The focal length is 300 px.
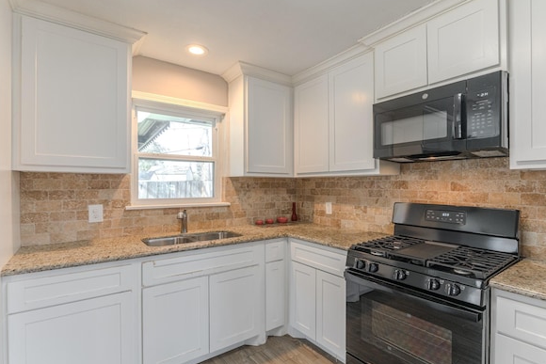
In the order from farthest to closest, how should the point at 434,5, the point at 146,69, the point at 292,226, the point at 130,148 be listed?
the point at 292,226
the point at 146,69
the point at 130,148
the point at 434,5

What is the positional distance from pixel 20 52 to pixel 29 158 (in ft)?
1.99

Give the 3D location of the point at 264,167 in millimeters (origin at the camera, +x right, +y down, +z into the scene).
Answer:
(-73, -132, 2740)

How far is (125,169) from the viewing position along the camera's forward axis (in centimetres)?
204

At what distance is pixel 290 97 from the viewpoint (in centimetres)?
292

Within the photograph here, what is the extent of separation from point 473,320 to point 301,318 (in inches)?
53.6

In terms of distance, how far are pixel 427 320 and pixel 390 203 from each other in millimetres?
1085

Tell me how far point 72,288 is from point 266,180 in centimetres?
191

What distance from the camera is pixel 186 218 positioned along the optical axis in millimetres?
2545

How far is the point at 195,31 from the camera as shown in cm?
202

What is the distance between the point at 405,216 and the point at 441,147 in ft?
2.19

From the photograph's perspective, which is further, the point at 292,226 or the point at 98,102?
the point at 292,226

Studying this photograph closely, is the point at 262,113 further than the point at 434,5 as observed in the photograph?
Yes

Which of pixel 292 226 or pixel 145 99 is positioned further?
pixel 292 226

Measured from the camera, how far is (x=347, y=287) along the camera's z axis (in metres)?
1.85

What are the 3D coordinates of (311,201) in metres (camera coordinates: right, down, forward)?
(0.41, 0.21, 3.17)

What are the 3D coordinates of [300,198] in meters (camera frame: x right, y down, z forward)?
(0.31, 0.19, 3.30)

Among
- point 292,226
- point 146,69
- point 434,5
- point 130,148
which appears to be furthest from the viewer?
point 292,226

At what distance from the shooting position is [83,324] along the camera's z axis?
1.69m

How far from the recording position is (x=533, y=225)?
1.66m

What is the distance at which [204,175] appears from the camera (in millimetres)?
2825

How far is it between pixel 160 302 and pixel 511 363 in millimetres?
1865

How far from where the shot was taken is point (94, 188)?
2216 mm
